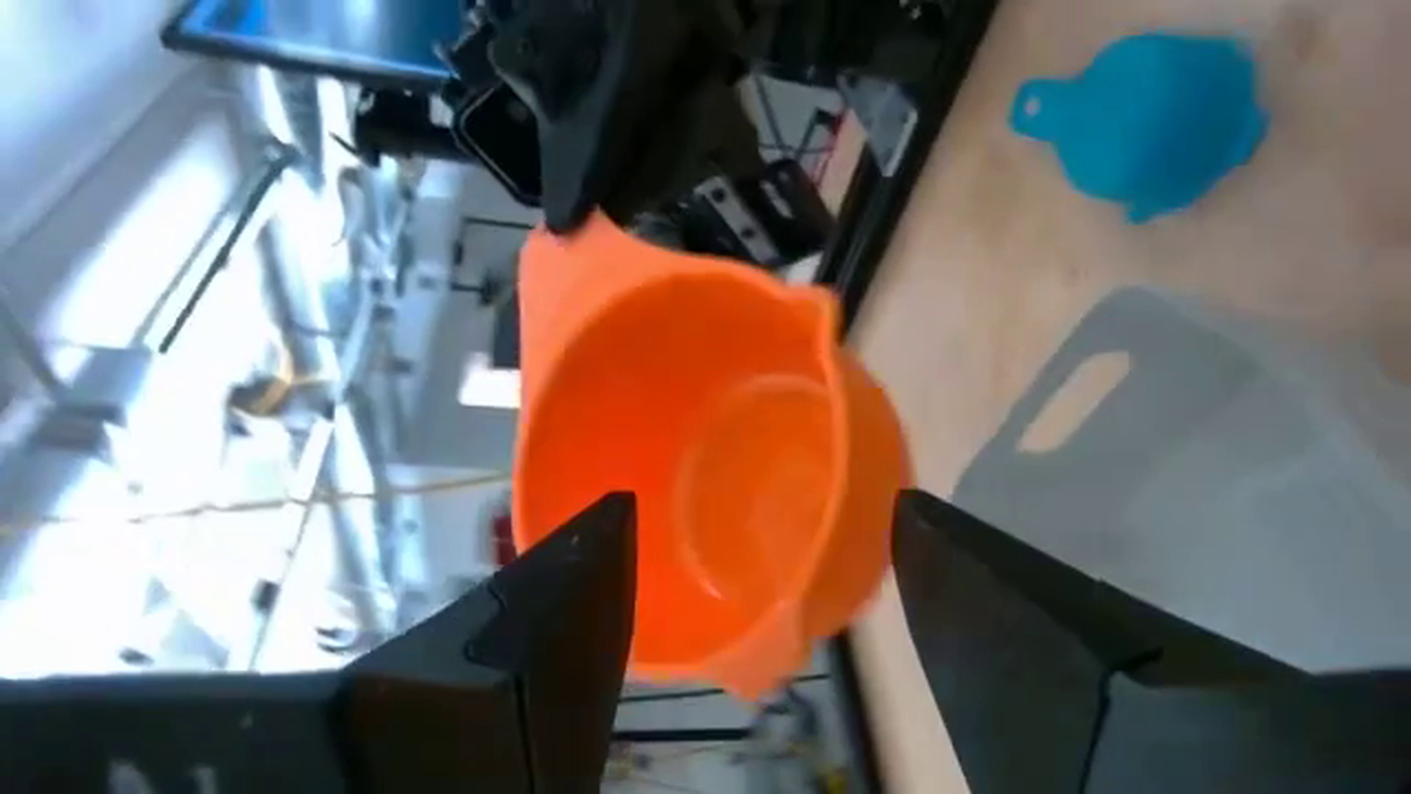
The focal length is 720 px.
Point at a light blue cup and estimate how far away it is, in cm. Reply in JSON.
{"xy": [1154, 122], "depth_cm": 26.7}
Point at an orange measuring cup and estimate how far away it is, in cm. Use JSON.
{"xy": [702, 406], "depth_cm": 18.4}
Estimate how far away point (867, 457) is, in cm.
13.0
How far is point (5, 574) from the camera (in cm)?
250.7
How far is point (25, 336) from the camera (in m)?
2.52
